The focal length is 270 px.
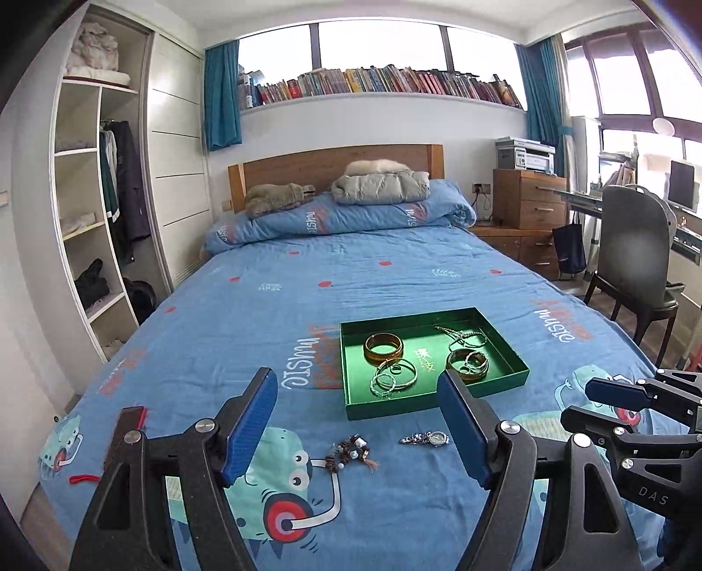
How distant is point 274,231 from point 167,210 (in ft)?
2.322

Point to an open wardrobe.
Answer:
(101,198)

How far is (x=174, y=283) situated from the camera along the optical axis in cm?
134.3

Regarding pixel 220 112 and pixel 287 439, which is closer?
pixel 287 439

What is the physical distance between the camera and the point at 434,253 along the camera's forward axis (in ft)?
3.423

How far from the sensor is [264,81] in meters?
1.460

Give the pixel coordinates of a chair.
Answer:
(632,251)

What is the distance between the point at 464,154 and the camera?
172.6 centimetres

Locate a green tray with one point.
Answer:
[439,402]

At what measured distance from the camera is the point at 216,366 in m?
0.487

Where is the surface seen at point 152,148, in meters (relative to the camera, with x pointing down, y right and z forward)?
(-0.849, -1.154, 1.015)

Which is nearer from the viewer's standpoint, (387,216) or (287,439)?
(287,439)

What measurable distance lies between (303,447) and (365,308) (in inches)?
15.27

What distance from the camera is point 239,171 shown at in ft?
5.469

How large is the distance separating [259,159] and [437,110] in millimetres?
1348

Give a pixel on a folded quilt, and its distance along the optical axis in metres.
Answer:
(342, 220), 1.396 metres

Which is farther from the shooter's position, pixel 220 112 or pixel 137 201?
pixel 220 112

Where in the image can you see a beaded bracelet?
(351, 455)

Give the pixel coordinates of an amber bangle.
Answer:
(384, 356)

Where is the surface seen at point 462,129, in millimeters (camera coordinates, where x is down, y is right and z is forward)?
(-1285, 794, 1641)

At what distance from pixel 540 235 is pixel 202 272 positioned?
214.8cm

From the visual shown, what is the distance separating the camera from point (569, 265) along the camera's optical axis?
1413mm

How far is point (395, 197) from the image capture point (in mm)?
1383
